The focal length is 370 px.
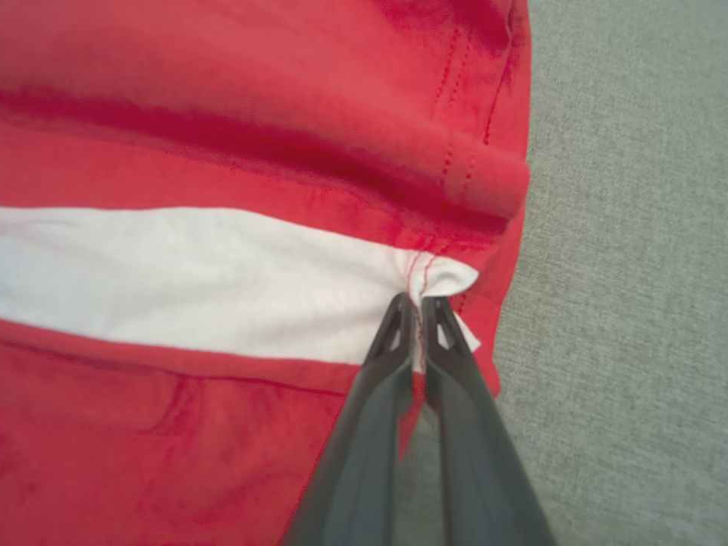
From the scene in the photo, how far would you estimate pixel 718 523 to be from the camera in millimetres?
89

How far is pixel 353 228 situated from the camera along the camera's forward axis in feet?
0.41

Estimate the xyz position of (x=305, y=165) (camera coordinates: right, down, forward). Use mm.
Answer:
(-20, -37, 130)

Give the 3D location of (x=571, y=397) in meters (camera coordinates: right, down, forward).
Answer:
(0.060, 0.037, 0.103)

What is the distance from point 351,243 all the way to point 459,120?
6.6 centimetres

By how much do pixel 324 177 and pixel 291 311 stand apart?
0.05 meters

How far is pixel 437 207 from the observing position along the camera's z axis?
11.9 centimetres

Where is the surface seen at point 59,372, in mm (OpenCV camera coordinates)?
(-87, 29, 113)

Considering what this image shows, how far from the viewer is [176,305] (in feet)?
0.38

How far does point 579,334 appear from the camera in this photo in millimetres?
109

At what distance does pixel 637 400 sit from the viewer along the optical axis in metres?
0.10

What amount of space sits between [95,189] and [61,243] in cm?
2.0

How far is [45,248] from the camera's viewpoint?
0.12 m

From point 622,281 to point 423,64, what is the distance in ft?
0.38

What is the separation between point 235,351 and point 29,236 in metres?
0.08

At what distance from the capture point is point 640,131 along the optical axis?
0.457ft

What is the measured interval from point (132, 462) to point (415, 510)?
75 millimetres

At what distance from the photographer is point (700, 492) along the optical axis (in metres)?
0.09

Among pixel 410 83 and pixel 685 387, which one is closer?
pixel 685 387

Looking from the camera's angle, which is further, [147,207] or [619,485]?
[147,207]

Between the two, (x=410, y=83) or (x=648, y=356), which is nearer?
(x=648, y=356)
